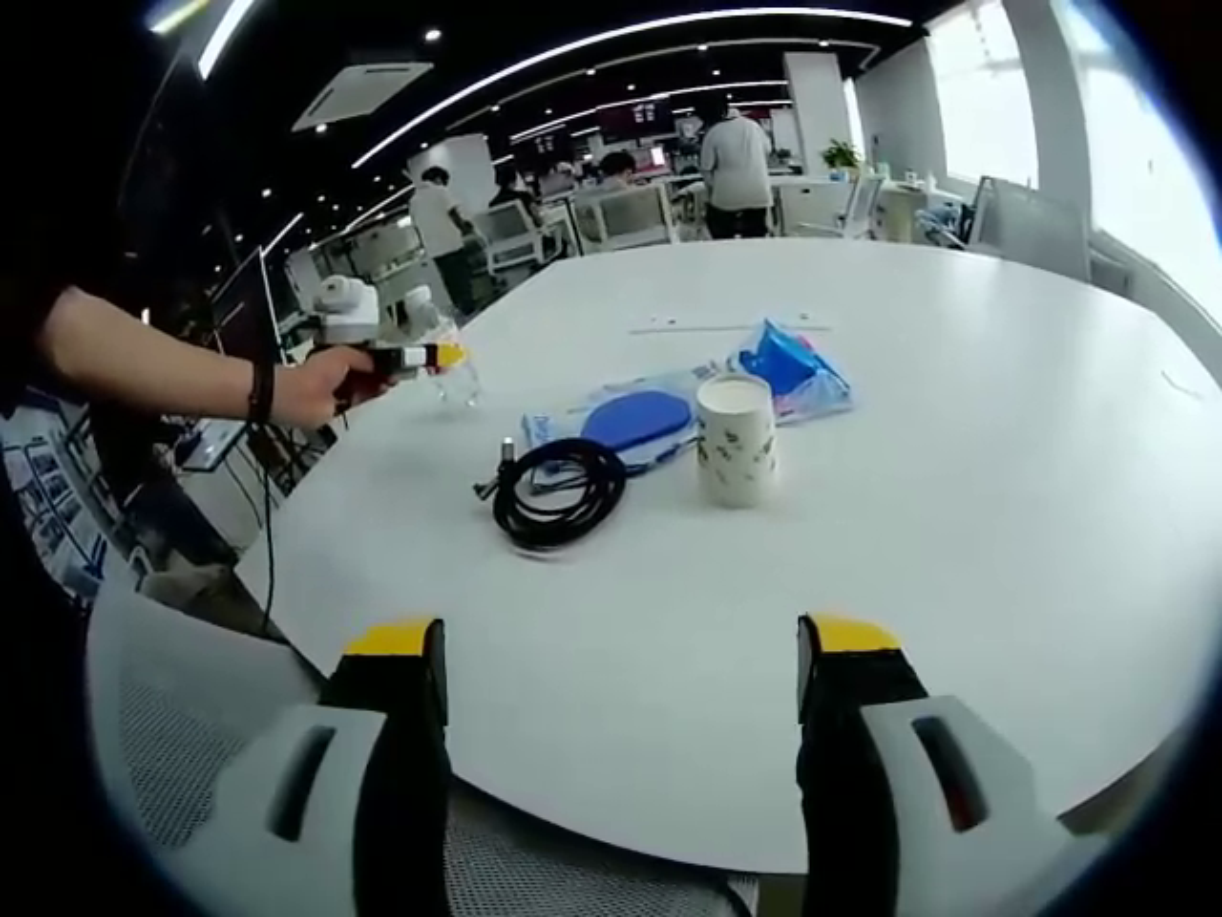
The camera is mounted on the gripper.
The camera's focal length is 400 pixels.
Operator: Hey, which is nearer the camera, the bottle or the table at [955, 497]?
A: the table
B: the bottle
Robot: A
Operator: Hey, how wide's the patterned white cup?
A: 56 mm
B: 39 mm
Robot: A
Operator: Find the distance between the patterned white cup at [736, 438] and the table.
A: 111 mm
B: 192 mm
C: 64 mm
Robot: B
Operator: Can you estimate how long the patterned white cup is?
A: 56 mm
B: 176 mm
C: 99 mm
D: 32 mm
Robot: C
